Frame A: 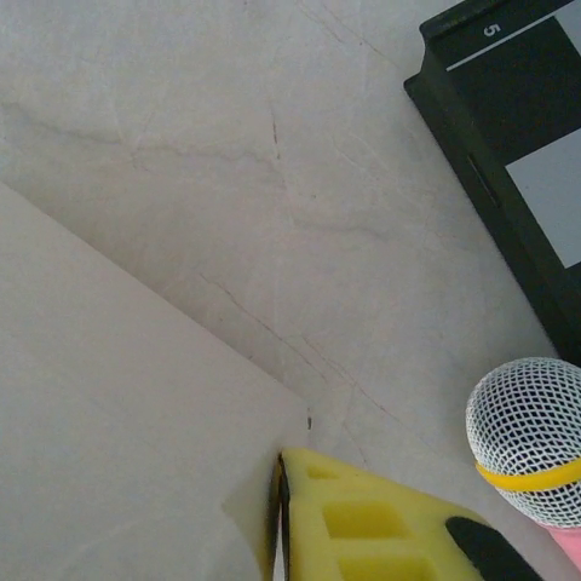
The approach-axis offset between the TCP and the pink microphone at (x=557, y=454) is 4.0 centimetres.
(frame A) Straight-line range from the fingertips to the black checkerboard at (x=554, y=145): 14.6 centimetres.
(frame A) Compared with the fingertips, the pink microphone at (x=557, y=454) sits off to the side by 8.9 centimetres right.
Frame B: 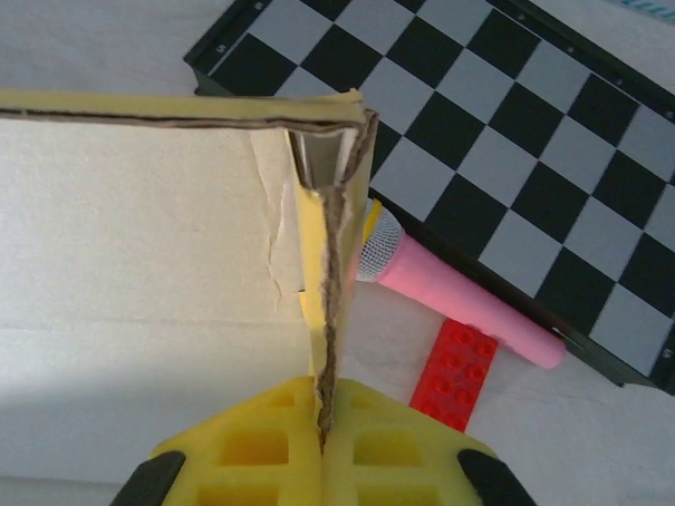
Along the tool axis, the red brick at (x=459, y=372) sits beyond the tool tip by 13.6 centimetres.
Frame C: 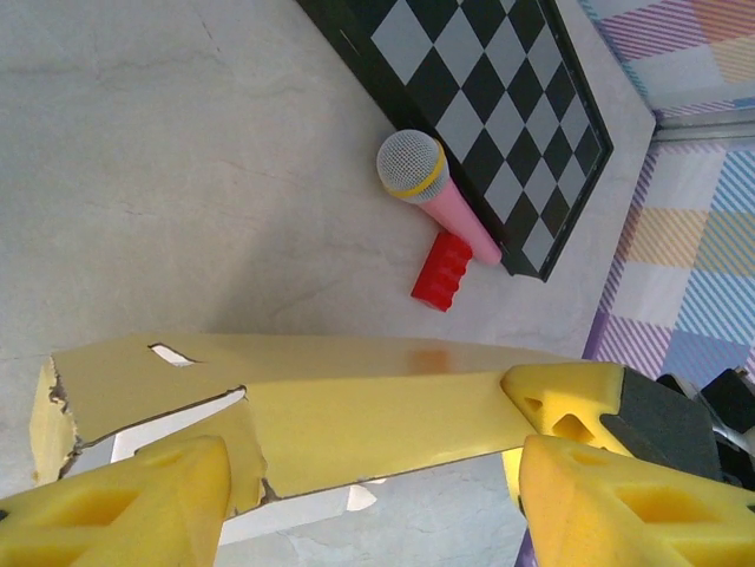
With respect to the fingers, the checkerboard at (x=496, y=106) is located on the right.
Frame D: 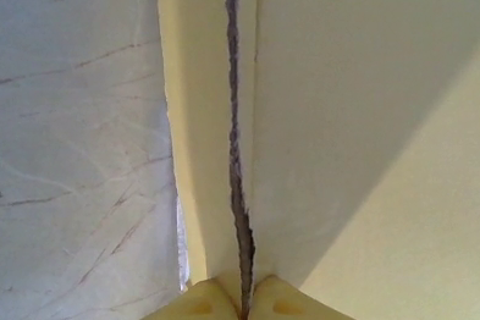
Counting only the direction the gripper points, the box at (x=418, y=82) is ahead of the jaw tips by 4.1 centimetres.
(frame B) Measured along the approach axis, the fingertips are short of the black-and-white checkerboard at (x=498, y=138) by 21.0 centimetres.
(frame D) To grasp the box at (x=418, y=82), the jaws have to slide right.
